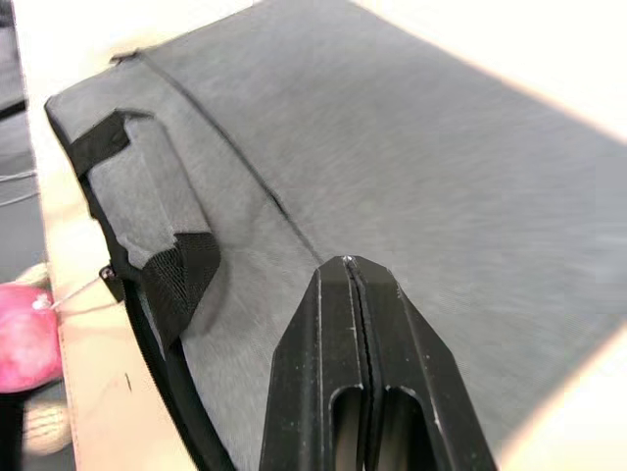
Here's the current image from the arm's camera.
[request] In terms of depth, which comes first from the camera: the spot at pixel x=295, y=83 or the spot at pixel x=201, y=426?
[reply] The spot at pixel x=201, y=426
[request] What's the z-distance of the spot at pixel x=181, y=100 from the camera (cm)?
[reply] About 22.1 centimetres
[request] How far is the spot at pixel x=431, y=267 located from the spot at pixel x=295, y=83 (cm)?
[reply] About 13.2 centimetres
[request] Kindly provide the distance between the spot at pixel x=201, y=426 and the spot at pixel x=315, y=202. (in cm)
[reply] About 9.5 centimetres
